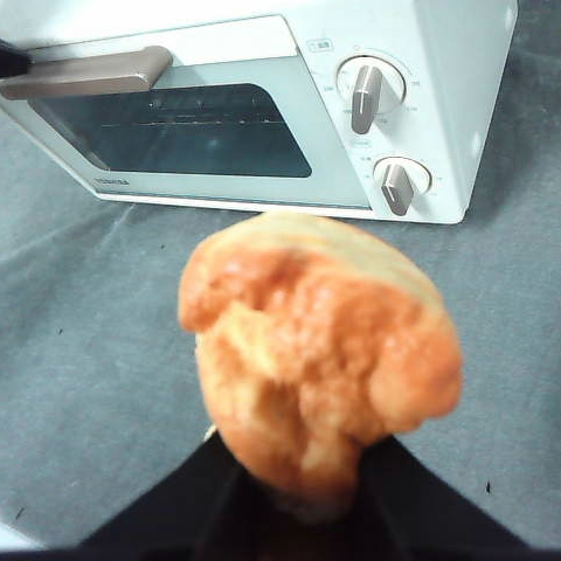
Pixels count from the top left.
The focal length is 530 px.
<question>Width of the bread please. Measure in millimetres. Roughly is fine. Digits only.</question>
<answer>45</answer>
<question>Along the viewing direction, how far away is the bread? Measure in millimetres. Roughly is fine. Digits only.</question>
<answer>79</answer>
